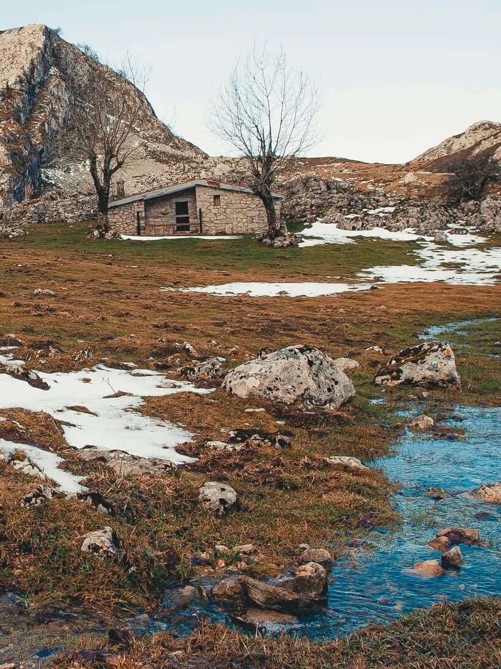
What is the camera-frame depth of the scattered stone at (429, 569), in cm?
820.3
